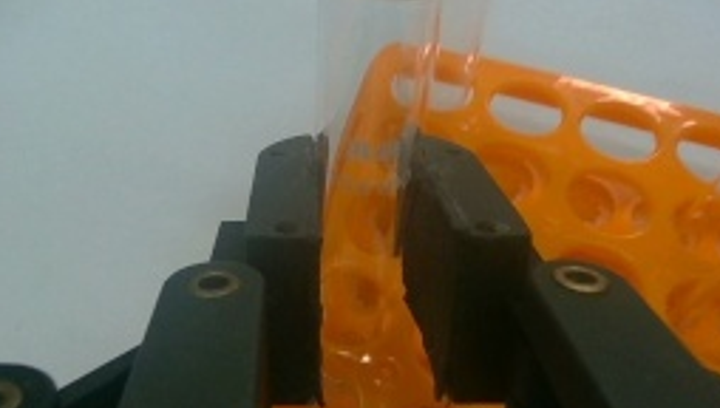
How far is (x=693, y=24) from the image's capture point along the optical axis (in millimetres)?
261

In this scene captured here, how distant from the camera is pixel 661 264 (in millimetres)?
130

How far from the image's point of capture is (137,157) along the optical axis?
0.204 meters

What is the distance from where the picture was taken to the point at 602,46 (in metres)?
0.250

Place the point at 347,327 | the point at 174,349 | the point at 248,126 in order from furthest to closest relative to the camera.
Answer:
the point at 248,126, the point at 347,327, the point at 174,349

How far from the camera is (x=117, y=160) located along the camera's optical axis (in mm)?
203

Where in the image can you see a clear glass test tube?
(384, 41)

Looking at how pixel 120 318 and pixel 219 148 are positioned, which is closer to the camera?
pixel 120 318

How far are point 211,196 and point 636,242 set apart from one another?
12.3 cm

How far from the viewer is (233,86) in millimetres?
227

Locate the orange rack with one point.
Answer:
(625,154)

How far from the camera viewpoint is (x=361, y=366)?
0.326 ft

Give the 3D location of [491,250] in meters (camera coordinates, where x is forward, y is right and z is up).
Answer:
(0.077, 0.016, -0.006)

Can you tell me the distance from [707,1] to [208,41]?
0.694 feet

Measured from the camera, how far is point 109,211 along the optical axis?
0.190 meters

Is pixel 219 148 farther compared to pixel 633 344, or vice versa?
pixel 219 148

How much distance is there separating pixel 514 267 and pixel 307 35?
189mm

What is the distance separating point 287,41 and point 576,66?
113 millimetres

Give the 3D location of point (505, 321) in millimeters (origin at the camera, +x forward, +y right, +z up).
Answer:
(80, 18, -15)
